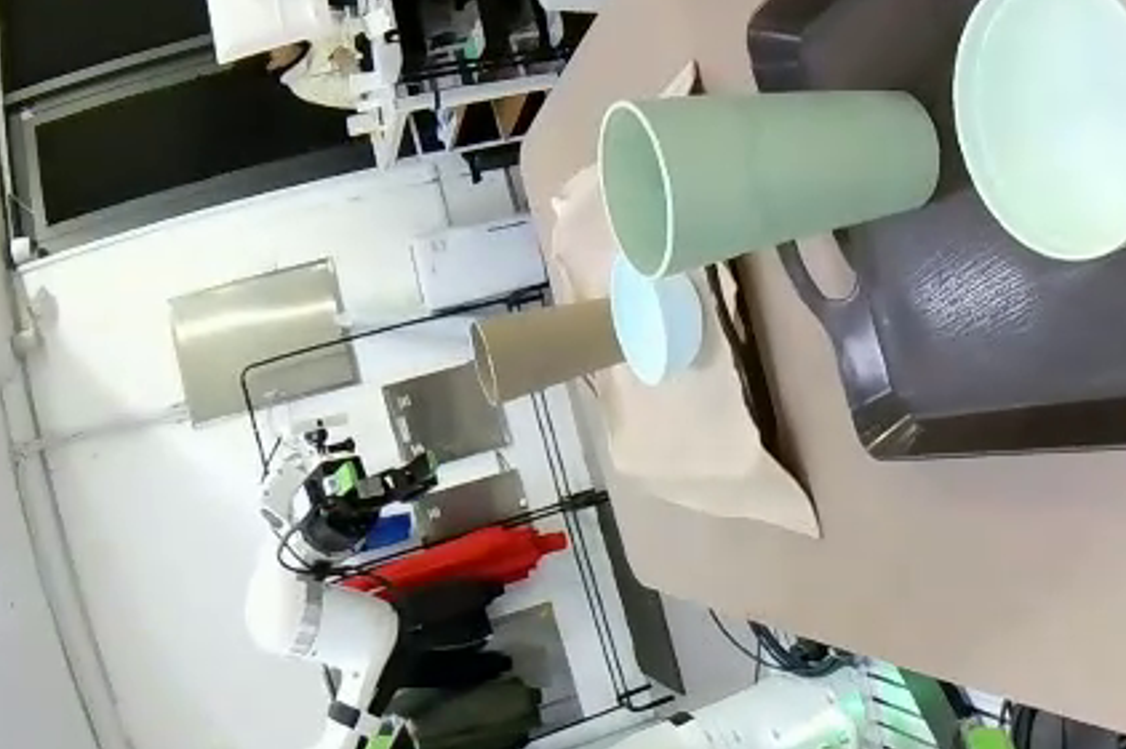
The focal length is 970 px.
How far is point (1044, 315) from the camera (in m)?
0.44
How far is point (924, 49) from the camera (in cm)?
45.2
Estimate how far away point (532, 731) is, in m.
4.26
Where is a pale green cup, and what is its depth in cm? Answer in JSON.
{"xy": [780, 179], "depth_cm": 42.8}
